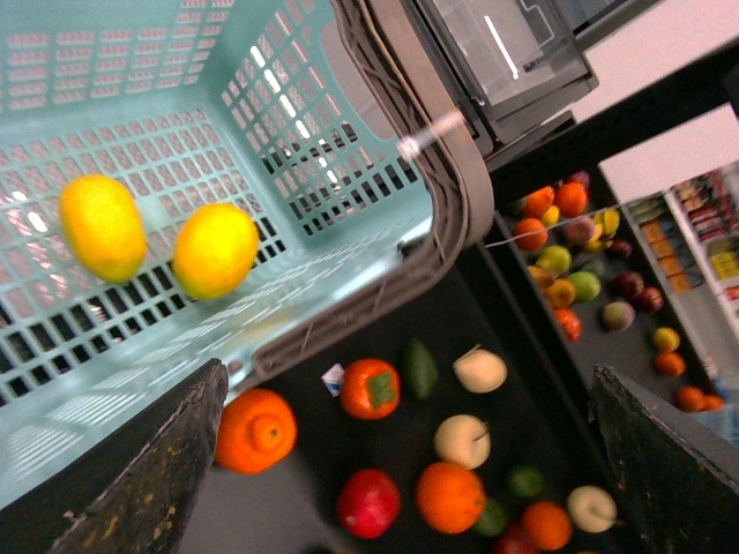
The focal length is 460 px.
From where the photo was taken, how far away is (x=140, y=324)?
36.5 cm

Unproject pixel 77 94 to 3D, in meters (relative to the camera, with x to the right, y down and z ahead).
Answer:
(-0.228, -0.147, 0.357)

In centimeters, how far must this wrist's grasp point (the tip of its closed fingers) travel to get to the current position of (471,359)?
75.4

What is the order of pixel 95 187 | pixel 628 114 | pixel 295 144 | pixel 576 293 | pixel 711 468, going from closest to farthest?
pixel 711 468
pixel 95 187
pixel 295 144
pixel 628 114
pixel 576 293

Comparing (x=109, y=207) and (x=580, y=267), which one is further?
(x=580, y=267)

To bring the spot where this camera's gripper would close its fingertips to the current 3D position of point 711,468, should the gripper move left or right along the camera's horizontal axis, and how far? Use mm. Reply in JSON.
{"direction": "right", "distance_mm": 44}

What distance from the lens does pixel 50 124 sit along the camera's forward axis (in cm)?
35.8

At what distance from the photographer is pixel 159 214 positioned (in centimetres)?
39.6

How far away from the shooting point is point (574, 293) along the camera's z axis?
3.664ft

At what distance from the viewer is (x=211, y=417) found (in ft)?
0.301

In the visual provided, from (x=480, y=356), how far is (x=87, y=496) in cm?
80.9

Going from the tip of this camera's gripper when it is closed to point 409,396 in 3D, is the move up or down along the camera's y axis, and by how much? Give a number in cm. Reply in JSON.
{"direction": "down", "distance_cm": 16.5}

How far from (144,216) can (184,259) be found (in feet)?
0.210

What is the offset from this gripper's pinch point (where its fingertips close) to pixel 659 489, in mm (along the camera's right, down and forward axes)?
(43, 15, -21)

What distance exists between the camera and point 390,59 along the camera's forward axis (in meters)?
0.169

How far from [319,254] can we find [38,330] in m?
0.244

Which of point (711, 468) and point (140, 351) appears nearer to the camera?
point (711, 468)

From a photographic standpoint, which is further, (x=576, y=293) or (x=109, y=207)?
(x=576, y=293)

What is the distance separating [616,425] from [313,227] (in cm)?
40.1

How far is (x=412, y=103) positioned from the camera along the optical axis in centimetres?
17.3

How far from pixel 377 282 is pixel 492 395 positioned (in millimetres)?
774

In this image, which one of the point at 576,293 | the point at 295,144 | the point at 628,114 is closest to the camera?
the point at 295,144

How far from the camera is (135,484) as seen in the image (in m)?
0.067

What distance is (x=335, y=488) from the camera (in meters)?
0.617

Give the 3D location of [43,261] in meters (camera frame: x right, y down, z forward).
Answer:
(-0.239, -0.015, 0.335)

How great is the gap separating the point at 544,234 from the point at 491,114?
13.68 inches

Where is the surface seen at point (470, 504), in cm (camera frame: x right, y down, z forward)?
(14.6, 32.0, 65.9)
